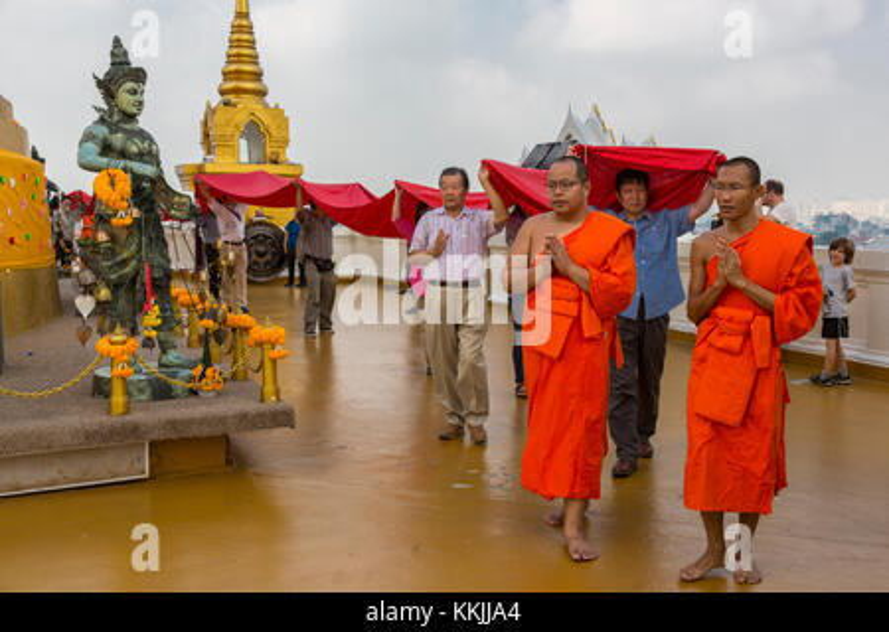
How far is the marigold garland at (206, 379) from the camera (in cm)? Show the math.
Edge pixels: (191, 381), (225, 381)
Real size ≈ 18.9 cm
Size in the image = 225 - 191 = 34 px
Focal length ≈ 830 px
Depth = focal length · real size / size in the image = 830 · 18.9 / 34 = 461.4 cm
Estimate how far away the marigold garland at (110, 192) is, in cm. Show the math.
Edge pixels: (112, 168), (112, 210)
Real size ≈ 21.8 cm
Size in the image = 210 - 168 = 42 px
Depth = focal length · real size / size in the image = 830 · 21.8 / 42 = 430.8 cm
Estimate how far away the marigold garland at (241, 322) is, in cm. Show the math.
Edge pixels: (225, 320), (257, 324)
Real size ≈ 20.0 cm
Size in the image = √((257 - 225)² + (324 - 320)²) = 32 px
Depth = focal length · real size / size in the image = 830 · 20.0 / 32 = 518.8 cm
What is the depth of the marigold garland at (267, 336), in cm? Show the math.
Edge pixels: (248, 335), (286, 335)
Real size ≈ 20.7 cm
Size in the image = 286 - 248 = 38 px
Depth = focal length · real size / size in the image = 830 · 20.7 / 38 = 452.1 cm
